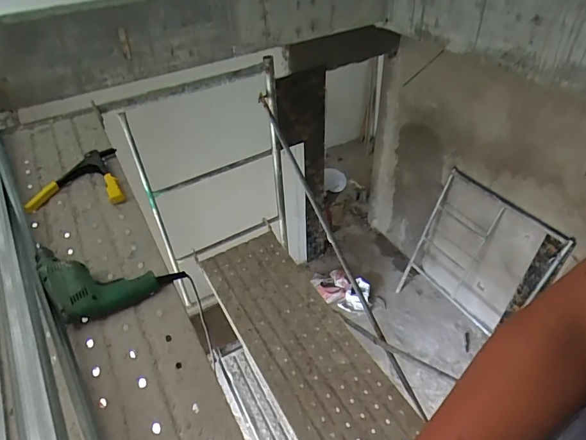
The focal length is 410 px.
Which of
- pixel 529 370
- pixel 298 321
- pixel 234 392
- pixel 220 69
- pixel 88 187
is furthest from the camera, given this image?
pixel 234 392

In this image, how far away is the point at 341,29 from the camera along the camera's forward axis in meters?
1.888

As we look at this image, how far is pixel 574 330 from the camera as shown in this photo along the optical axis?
13.92 inches

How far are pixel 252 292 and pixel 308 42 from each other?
46.73 inches

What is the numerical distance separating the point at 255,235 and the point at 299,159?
3.826ft

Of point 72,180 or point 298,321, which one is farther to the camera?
point 298,321

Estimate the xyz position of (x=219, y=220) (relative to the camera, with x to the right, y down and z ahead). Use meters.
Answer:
(-0.338, 0.001, 1.888)

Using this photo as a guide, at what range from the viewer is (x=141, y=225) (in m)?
0.936

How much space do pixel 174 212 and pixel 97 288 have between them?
1017mm

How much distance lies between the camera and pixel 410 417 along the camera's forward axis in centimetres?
136.2

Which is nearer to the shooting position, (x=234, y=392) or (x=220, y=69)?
(x=220, y=69)

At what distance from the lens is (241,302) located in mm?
1714

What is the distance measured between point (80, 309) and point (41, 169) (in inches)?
20.65

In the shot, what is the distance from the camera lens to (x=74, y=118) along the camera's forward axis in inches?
48.51

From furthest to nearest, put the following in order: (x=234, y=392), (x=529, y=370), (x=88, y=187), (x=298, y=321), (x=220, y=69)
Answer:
(x=234, y=392)
(x=220, y=69)
(x=298, y=321)
(x=88, y=187)
(x=529, y=370)

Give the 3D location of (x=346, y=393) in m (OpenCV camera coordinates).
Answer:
(0.188, 0.608, 1.438)

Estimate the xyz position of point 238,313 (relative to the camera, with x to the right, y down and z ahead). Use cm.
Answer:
(-22.1, 38.1, 167.6)

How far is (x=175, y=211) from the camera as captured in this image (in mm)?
1740

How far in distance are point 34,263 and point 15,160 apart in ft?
1.492

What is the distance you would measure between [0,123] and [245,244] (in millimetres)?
1071

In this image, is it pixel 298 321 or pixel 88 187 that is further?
pixel 298 321

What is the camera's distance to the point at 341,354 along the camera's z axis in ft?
5.079

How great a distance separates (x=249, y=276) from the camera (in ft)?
5.862
